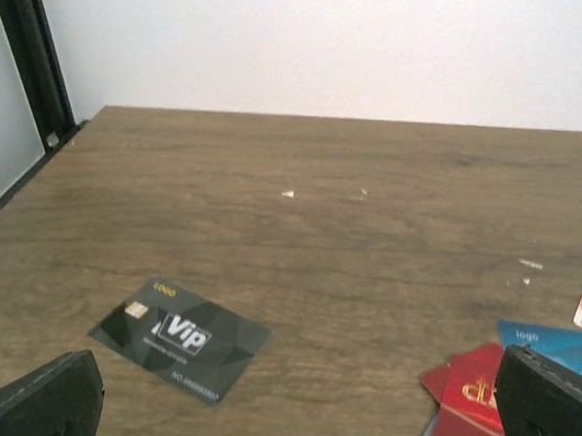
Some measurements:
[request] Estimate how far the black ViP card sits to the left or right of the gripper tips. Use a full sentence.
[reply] The TCP must translate sideways to align with the black ViP card, by 5.8 centimetres to the left.
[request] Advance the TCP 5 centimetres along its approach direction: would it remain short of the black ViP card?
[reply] yep
